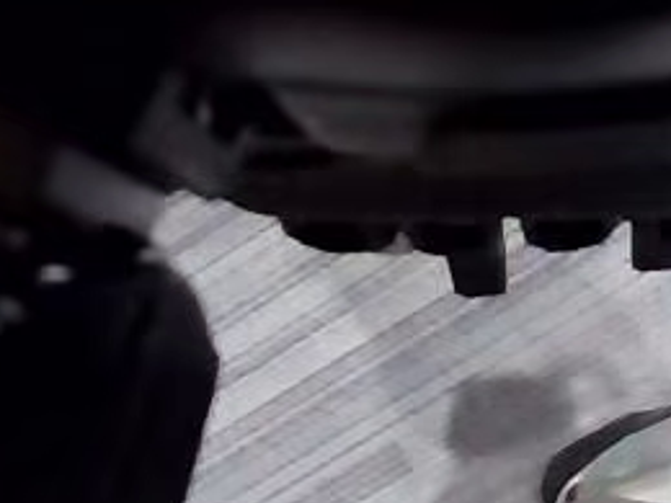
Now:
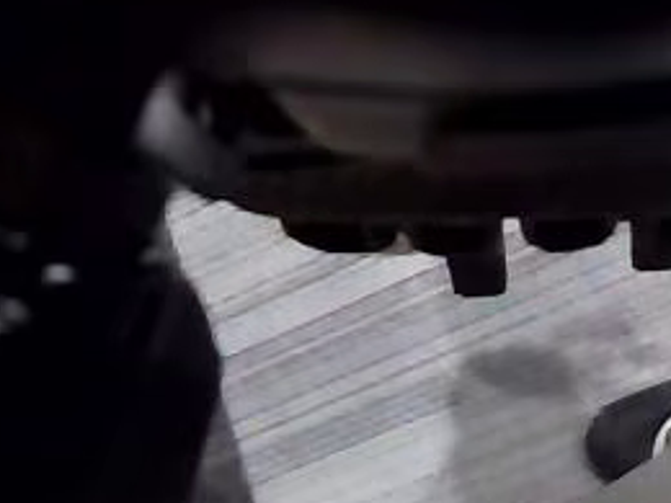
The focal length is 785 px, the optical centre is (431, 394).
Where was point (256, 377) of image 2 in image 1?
[208, 473]
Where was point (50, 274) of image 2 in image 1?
on the gripper
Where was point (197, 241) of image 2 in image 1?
hidden
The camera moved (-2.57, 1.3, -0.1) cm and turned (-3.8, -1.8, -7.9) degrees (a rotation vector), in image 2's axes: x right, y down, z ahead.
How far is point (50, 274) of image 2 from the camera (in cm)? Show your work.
In image 1: it moves with the camera, so can't triangulate
Depth by eye ≈ 5.1 cm
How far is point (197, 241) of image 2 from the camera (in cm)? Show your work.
In image 1: hidden, so can't triangulate
Depth by eye ≈ 72.4 cm
